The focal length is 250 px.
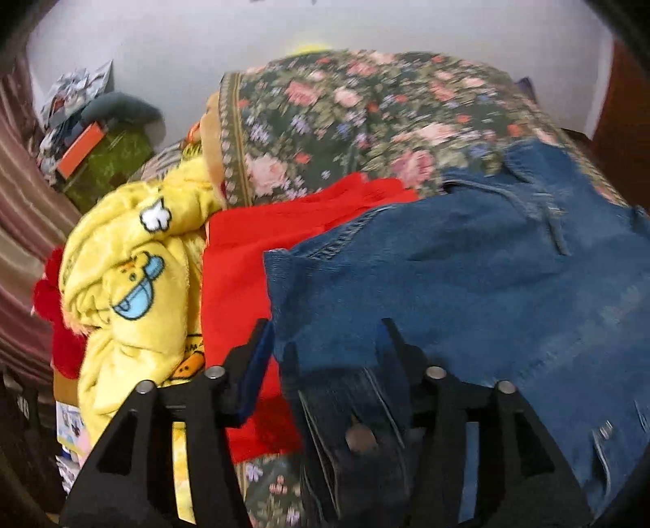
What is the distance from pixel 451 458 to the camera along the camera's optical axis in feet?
0.132

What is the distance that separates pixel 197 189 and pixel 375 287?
265 mm

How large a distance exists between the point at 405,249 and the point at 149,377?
251mm

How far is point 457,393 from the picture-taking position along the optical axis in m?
0.064

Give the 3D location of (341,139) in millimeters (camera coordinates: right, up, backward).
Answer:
(22, 175, -324)

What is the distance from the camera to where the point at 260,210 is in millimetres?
290

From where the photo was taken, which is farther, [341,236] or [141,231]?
[141,231]

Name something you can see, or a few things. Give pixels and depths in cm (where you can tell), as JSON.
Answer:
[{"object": "red cloth", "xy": [240, 260], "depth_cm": 22.7}, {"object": "denim jacket", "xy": [467, 284], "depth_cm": 15.0}, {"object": "striped curtain", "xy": [20, 228]}]

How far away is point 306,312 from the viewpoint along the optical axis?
6.41 inches

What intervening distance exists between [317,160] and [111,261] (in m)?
0.297

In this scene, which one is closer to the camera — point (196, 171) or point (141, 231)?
point (141, 231)

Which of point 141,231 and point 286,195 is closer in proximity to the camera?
point 141,231

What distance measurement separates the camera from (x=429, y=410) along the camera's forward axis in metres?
0.061

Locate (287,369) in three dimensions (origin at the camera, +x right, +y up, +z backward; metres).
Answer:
(-0.024, -0.067, -0.144)

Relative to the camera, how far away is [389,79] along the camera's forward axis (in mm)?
357

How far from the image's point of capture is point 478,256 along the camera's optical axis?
0.502ft

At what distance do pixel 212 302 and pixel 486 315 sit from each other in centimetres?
21.7

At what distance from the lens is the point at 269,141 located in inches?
11.84
